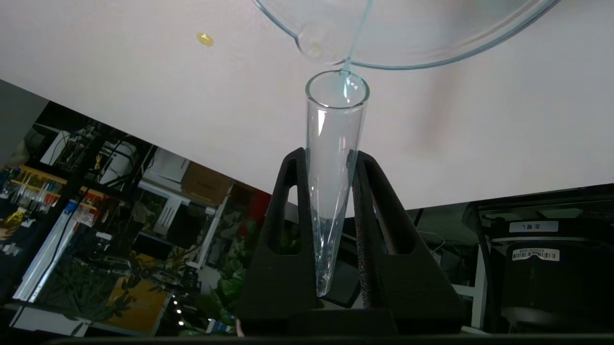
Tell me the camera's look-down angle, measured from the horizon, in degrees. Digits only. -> 20
